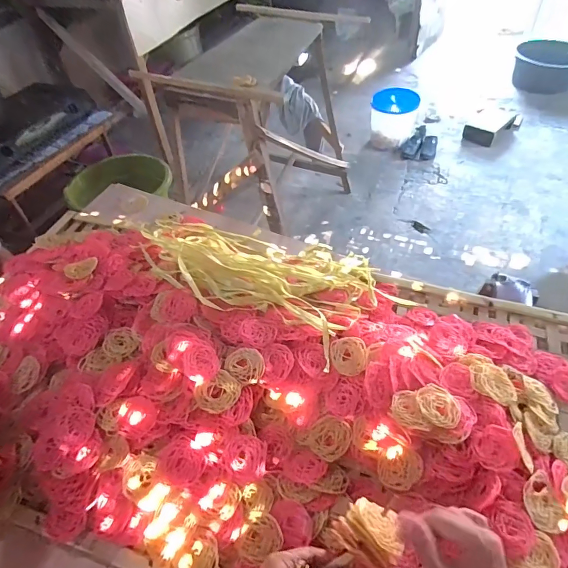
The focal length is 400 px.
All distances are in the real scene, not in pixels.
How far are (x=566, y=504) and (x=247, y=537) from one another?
1.447 feet

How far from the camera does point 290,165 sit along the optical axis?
7.895ft

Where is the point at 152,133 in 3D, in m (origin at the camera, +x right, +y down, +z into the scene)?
(-0.836, -0.962, 2.541)

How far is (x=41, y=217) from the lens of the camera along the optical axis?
85.23 inches

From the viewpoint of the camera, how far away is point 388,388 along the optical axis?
617mm

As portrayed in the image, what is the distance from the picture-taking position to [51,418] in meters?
0.63

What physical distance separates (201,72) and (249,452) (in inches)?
48.01

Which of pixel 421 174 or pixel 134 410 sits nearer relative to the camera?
pixel 134 410

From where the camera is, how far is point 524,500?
540 millimetres

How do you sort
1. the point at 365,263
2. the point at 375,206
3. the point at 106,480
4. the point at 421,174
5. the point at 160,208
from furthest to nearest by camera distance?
the point at 421,174
the point at 375,206
the point at 160,208
the point at 365,263
the point at 106,480

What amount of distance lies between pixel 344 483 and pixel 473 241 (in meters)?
1.79

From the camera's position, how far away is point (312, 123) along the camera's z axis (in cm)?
212.7

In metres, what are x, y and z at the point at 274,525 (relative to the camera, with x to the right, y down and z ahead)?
(-0.013, 0.328, 0.540)

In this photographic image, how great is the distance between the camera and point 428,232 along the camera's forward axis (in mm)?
2118

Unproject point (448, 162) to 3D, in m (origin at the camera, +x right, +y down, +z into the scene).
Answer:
(1.072, -0.795, 2.599)

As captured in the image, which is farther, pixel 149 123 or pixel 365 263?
pixel 149 123

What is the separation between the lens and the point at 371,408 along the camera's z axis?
0.61 meters

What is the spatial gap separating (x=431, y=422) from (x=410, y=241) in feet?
5.34

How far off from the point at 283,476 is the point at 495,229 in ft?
6.43

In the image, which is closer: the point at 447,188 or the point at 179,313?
the point at 179,313

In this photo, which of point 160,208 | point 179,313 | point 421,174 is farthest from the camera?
point 421,174

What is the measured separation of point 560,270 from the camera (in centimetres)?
190.3

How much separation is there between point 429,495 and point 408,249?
1.63 metres
